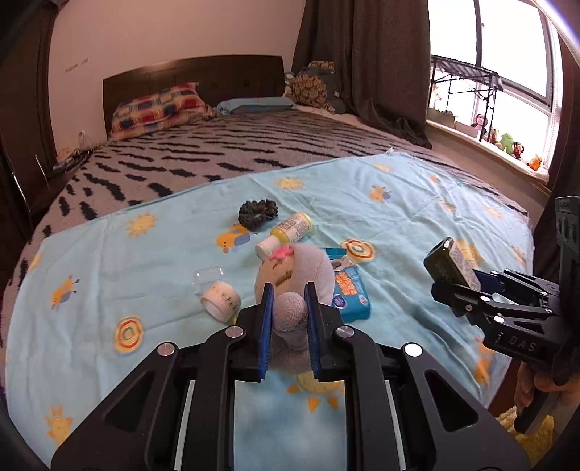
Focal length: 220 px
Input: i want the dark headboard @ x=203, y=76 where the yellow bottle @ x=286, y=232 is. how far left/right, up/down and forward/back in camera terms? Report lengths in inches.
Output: 25.0 to the right, 45.3 down and 38.7 back
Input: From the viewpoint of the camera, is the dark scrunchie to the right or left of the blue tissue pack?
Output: left
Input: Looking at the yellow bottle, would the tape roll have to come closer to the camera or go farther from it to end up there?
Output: farther
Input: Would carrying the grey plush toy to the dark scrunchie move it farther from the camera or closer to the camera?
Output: farther
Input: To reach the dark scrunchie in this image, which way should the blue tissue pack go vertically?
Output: up
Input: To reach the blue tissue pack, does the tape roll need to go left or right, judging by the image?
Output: right
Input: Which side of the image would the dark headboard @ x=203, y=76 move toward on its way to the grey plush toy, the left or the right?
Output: right
